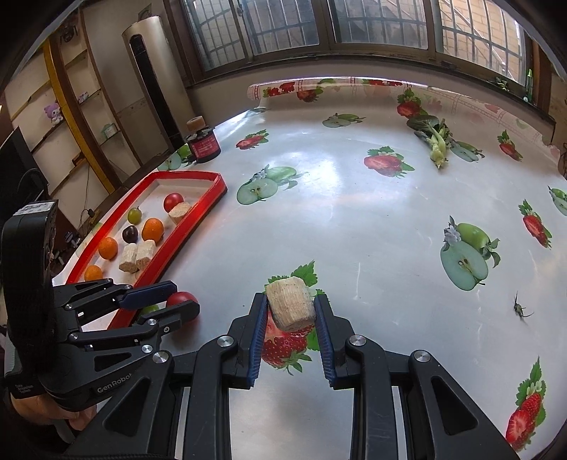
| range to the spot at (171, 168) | 39.9 centimetres |
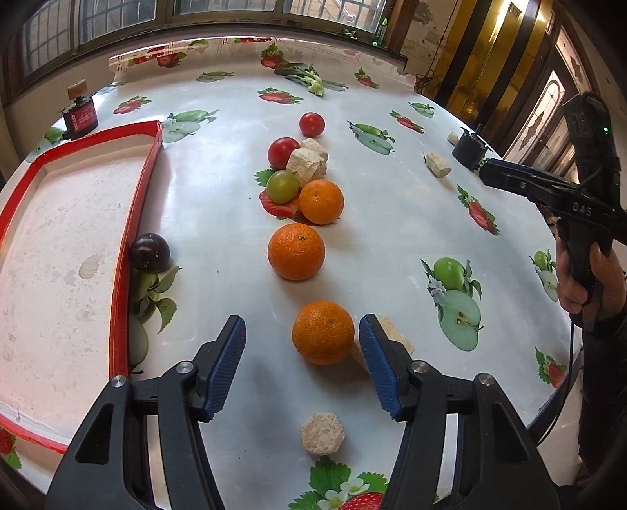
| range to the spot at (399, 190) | 24.9 centimetres |
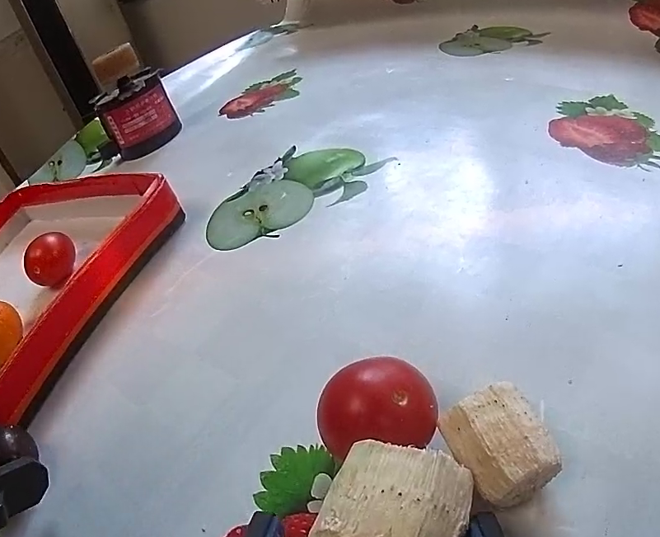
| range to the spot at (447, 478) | 10.2 centimetres |
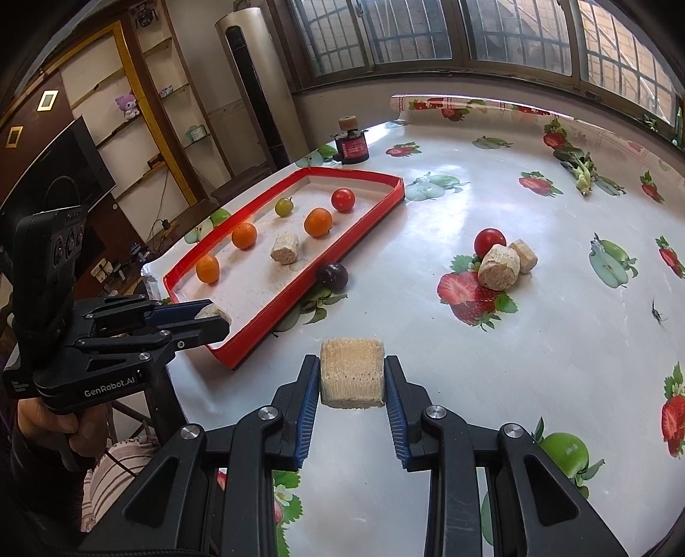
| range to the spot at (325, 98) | 156.8 centimetres |
